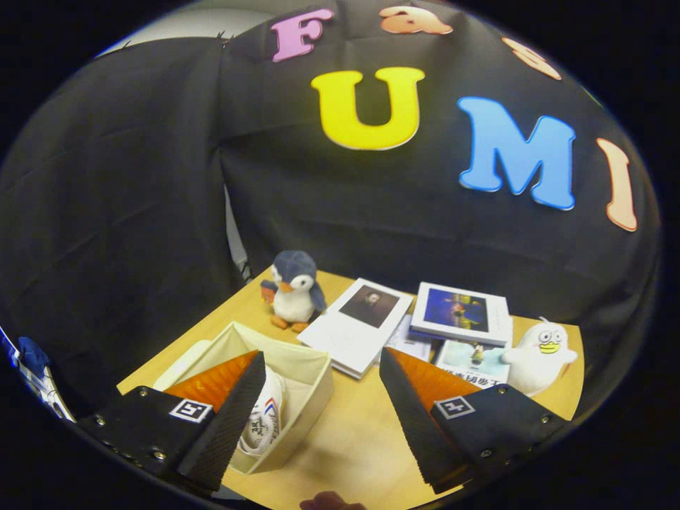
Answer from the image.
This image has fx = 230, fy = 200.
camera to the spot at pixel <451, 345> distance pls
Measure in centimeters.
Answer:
41.8 centimeters or so.
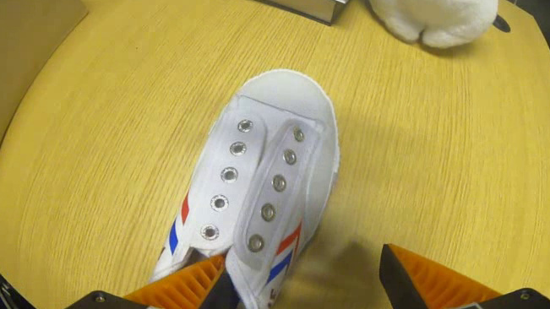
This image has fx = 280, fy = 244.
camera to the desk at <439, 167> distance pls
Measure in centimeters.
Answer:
21.0 centimeters or so.
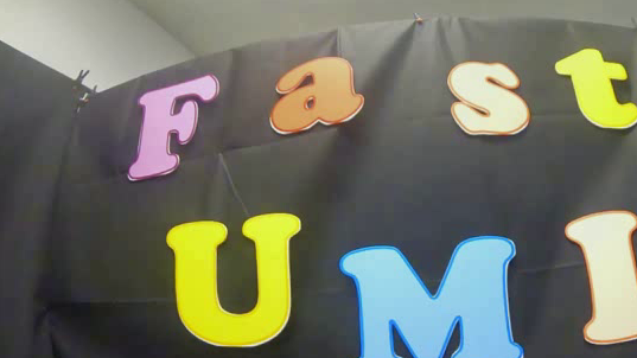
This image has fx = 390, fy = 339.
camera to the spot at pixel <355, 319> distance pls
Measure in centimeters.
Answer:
74.7 centimeters or so.
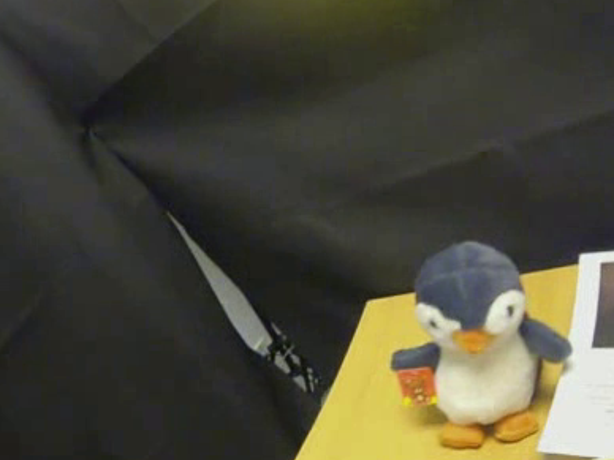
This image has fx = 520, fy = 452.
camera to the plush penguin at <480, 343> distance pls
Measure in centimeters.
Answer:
43.9 centimeters or so.
